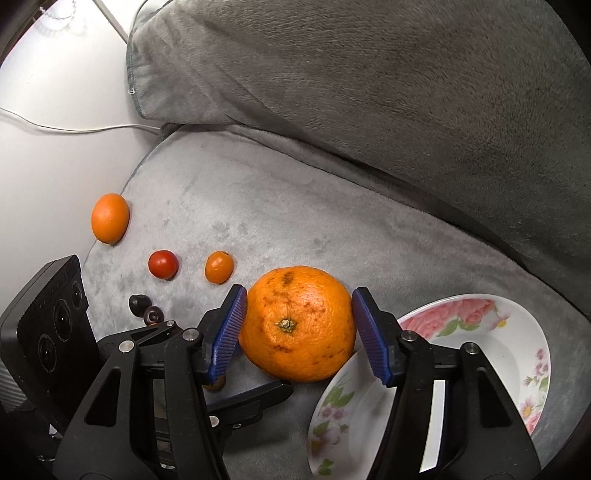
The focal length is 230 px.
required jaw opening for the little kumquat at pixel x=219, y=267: 2.5 cm
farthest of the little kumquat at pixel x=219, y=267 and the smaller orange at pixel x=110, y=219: The smaller orange
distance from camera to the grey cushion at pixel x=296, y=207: 19.6 cm
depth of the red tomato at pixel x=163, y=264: 19.4 cm
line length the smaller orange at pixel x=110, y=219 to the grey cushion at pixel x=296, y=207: 26.3 cm
